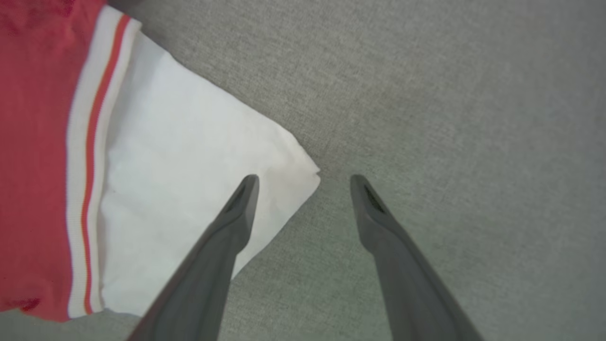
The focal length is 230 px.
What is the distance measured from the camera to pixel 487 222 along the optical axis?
0.468 feet

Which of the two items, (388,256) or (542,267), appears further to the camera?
(542,267)

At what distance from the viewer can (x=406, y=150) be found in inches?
5.33

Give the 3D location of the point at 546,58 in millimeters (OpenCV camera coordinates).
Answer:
(160, -72, 142)

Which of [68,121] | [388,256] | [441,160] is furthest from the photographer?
[441,160]

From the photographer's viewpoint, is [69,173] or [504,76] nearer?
[69,173]

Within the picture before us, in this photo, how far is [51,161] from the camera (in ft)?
0.354

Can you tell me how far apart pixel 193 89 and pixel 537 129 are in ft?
0.693

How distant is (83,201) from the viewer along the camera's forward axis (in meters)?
0.117

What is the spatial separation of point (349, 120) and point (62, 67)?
0.144 m

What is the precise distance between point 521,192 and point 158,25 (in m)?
0.241

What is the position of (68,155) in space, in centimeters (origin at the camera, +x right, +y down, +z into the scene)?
(-11.7, -0.6, 11.0)

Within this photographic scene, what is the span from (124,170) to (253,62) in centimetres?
9.1

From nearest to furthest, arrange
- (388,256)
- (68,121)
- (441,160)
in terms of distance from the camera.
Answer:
(388,256), (68,121), (441,160)

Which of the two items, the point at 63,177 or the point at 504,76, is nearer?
the point at 63,177

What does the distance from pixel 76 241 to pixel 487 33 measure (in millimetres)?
266

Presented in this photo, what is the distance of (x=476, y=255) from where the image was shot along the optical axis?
0.143 metres

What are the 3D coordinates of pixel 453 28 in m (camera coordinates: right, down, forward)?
(0.091, -0.085, 0.136)

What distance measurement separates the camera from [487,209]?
0.142 m

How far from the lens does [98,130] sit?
4.47 inches

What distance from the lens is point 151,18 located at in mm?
124

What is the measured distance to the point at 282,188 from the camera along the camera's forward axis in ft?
0.429

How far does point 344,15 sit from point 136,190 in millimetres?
152
